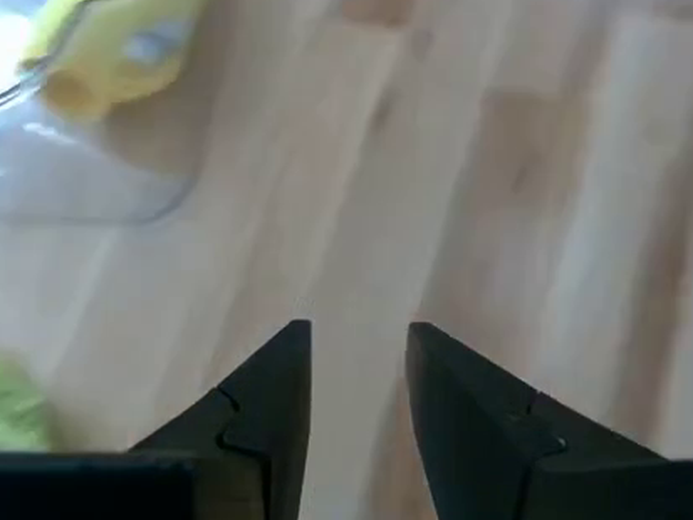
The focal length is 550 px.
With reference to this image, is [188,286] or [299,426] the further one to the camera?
[188,286]

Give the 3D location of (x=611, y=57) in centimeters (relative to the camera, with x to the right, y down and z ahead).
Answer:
(10.6, -8.1, 22.2)

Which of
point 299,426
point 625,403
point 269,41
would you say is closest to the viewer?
point 299,426

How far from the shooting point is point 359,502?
179 mm

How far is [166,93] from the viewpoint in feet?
0.79

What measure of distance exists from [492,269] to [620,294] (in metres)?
0.04

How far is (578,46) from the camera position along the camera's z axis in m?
0.23

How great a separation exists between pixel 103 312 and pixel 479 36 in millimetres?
193

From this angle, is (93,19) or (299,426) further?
(93,19)

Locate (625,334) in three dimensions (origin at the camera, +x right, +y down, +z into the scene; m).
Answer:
(0.094, 0.025, 0.188)

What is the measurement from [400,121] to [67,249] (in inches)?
5.85

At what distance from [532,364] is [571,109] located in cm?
10.2

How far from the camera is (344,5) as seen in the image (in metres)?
0.24

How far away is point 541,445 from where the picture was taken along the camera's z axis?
0.206ft

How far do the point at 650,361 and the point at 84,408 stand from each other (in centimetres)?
20.1

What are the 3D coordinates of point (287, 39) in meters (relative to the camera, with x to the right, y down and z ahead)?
(-0.027, -0.099, 0.242)

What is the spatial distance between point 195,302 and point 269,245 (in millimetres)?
36

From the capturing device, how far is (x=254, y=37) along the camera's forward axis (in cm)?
24.3

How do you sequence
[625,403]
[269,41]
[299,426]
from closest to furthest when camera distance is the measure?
[299,426] → [625,403] → [269,41]

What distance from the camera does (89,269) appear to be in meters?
0.22

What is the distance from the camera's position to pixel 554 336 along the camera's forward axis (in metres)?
0.19

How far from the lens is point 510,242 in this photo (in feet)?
0.67

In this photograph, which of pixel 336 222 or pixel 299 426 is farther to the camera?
pixel 336 222
